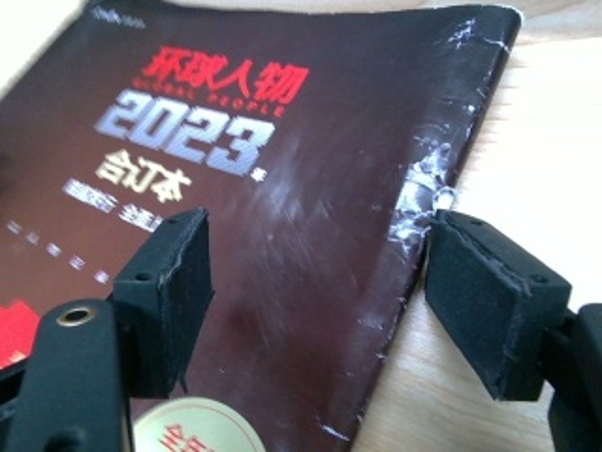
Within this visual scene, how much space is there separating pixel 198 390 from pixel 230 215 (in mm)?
53

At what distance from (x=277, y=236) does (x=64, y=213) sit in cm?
8.5

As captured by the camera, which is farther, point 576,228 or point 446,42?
point 446,42

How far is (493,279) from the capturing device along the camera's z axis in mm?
72

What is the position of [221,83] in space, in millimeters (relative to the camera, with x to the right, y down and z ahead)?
(-32, -56, 161)

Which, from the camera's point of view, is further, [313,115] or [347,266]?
[313,115]

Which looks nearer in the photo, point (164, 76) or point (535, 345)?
point (535, 345)

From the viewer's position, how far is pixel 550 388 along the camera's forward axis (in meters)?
0.091

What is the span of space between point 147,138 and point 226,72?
41 mm

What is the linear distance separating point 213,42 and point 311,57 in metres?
0.048

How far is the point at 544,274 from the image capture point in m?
0.068

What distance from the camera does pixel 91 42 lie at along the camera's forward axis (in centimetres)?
19.8

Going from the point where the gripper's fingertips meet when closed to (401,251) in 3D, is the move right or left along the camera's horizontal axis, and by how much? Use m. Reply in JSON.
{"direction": "right", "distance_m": 0.019}

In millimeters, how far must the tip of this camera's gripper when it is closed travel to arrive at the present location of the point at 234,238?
28

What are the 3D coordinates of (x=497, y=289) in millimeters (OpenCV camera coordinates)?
(33, 11, 71)

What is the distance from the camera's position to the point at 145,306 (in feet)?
0.220

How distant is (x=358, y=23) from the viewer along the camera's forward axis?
15.7cm

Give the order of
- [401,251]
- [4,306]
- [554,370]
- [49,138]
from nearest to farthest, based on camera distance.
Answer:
[554,370] < [401,251] < [4,306] < [49,138]

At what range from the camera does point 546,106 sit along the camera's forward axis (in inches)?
4.95

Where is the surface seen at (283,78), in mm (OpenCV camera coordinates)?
(-7, -56, 154)

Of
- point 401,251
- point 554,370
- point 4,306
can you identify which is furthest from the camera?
point 4,306

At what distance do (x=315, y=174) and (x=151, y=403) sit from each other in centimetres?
7.9

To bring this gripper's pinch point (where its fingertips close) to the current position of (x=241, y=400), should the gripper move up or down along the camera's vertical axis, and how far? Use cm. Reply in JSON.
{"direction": "down", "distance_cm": 3.7}

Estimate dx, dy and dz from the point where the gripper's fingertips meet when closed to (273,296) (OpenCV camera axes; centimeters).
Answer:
(-1.2, 1.3, 0.1)

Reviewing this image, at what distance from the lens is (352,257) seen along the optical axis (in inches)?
4.47

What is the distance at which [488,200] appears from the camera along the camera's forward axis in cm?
11.5

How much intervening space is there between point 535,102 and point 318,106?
6.8 centimetres
